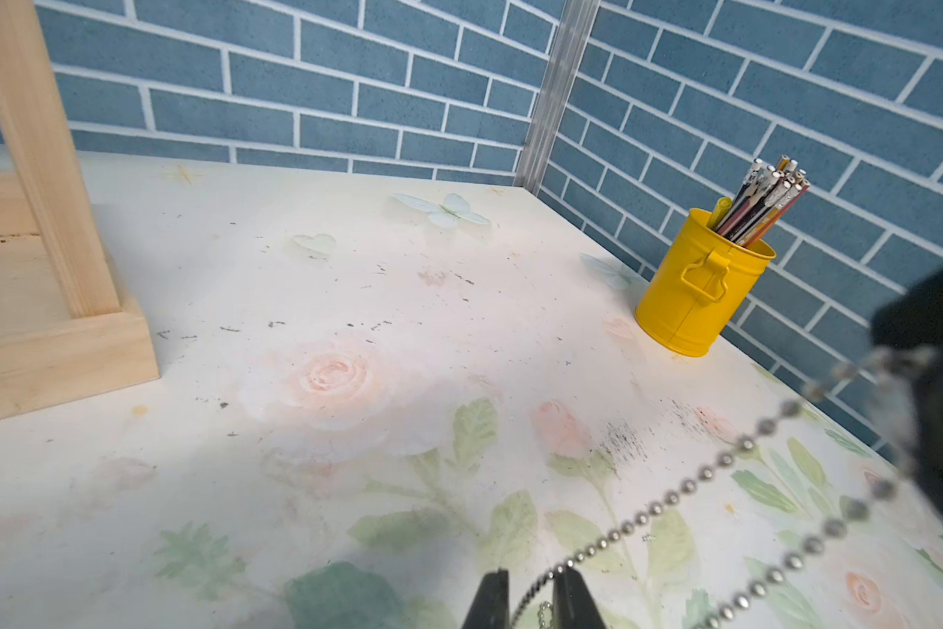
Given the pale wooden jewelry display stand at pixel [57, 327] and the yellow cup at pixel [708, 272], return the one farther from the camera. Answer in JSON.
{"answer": "yellow cup"}

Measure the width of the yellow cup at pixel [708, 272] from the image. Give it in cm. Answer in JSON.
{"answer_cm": 8.2}

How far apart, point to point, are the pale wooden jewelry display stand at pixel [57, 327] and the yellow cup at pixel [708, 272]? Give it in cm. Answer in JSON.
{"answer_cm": 42.2}

